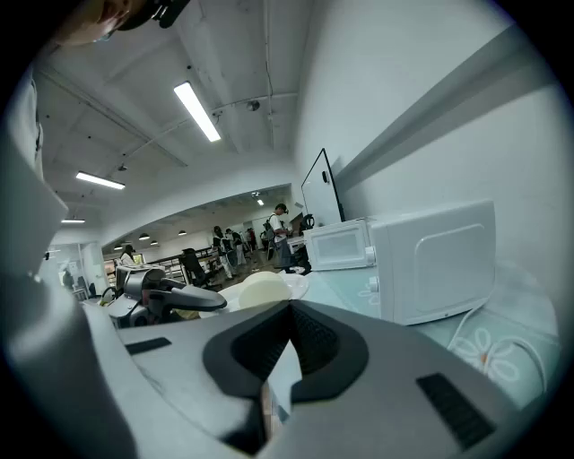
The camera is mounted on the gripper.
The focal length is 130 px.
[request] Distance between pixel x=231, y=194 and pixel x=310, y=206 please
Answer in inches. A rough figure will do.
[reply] Around 84 in
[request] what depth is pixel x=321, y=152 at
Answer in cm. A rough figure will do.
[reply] Around 125 cm
